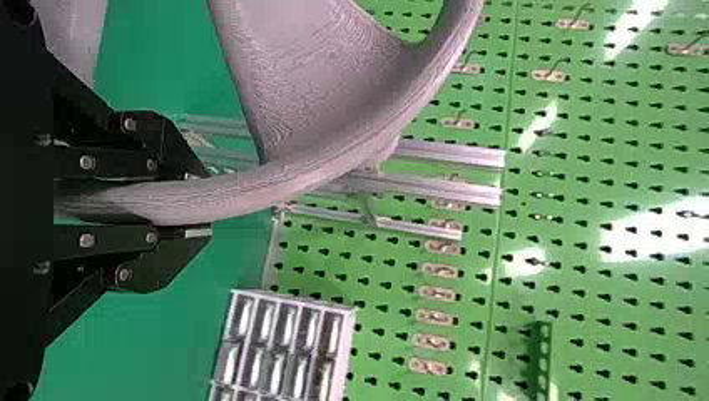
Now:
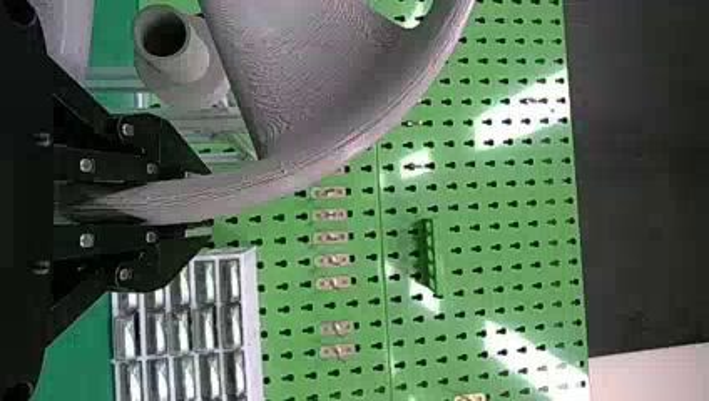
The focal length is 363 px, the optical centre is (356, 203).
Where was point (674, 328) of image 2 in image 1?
out of view
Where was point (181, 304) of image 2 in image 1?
[281, 345]
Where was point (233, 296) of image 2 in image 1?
[329, 351]
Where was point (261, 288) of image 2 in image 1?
[354, 351]
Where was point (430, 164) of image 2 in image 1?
[556, 263]
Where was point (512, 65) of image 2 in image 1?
[668, 173]
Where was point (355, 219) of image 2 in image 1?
[463, 304]
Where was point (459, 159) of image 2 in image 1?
[591, 265]
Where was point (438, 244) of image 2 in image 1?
[555, 355]
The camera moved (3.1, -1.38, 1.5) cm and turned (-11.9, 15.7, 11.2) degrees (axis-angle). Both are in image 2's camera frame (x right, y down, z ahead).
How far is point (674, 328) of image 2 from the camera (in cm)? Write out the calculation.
In image 1: out of view, so can't triangulate
Estimated depth ≈ 101.2 cm
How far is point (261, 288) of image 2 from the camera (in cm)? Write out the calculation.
In image 1: (354, 351)
Lens distortion: small
With the camera's turn undone = (354, 351) rotated by (11.9, -15.7, -11.2) degrees = (277, 279)
Parallax in x = 277 - 261 = 16 px
Pixels from centre = 277 - 356 = -79 px
Depth = (focal length × move right - pixels from centre × move ahead) / parallax = (363 × 3.1 - (-79) × 1.5) / 16 = (1125.3 - (-118.5)) / 16 = 1243.8 / 16 = 77.7 cm
